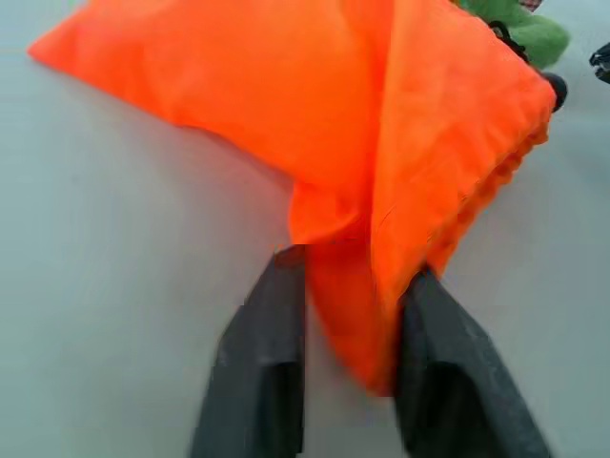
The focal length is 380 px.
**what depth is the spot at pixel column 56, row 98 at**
approximately 132 millimetres

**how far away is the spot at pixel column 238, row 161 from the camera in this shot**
approximately 127 millimetres

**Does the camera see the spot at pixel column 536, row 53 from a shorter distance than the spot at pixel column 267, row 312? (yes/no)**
no

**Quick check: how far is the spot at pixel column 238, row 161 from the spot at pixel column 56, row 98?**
approximately 70 millimetres

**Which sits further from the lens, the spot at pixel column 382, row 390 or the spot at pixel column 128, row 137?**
the spot at pixel column 128, row 137

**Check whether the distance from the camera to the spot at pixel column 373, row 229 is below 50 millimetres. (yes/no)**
no

